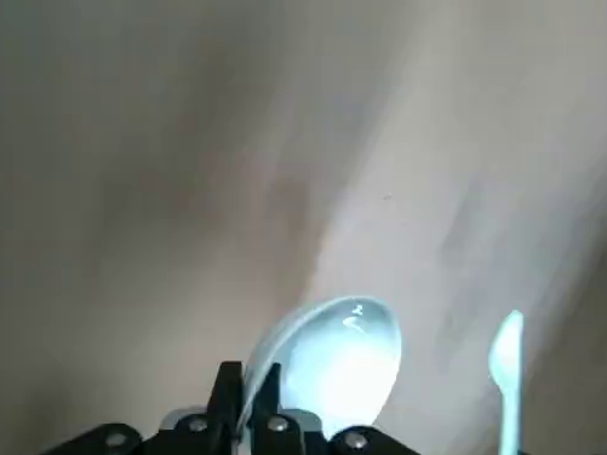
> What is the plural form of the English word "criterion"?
Criteria
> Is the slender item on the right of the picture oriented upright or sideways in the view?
It appears upright in the view, with its broader end at the top.
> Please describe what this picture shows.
The picture shows a black gripper with metal screws at the bottom edge, a glossy, pale, spoon-like object beside its jaws, and a slender, pale blue-green utensil-like object to the right, against a blurry grey-beige background with soft shadows.
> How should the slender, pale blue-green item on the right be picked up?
It should be grasped gently by its narrow lower stem rather than by its broader tip.
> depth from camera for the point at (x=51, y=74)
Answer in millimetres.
228 millimetres
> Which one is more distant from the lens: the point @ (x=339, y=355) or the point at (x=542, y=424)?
The point at (x=542, y=424)
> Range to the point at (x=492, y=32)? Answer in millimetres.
359 millimetres
